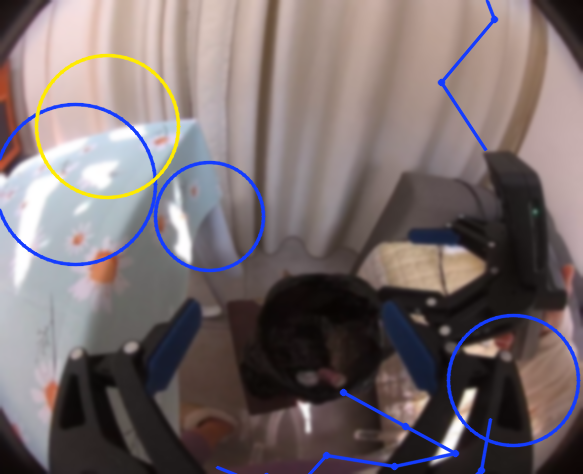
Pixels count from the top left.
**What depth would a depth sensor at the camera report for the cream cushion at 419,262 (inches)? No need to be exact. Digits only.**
23

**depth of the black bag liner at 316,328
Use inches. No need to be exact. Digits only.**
21

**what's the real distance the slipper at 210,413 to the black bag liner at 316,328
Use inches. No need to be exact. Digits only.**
18

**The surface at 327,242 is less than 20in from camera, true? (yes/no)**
No

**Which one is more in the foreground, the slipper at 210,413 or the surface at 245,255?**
slipper at 210,413

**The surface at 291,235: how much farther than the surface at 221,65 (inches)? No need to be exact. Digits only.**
26

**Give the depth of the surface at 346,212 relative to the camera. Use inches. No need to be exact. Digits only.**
36

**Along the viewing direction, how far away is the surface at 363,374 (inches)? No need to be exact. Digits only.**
13

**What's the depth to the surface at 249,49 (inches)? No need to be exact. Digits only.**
17

